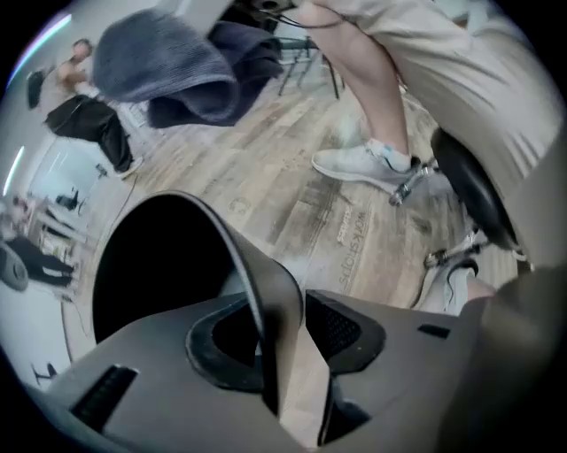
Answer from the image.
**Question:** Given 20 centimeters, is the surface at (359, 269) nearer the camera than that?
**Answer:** No

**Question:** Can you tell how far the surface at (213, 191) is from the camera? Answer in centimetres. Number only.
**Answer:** 43.3

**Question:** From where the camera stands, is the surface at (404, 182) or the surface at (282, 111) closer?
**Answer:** surface at (404, 182)

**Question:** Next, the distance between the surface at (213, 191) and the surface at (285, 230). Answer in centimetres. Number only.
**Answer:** 29.9

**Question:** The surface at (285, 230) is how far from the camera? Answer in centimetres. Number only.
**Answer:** 34.4

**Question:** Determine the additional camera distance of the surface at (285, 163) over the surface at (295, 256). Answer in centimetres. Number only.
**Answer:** 13.0

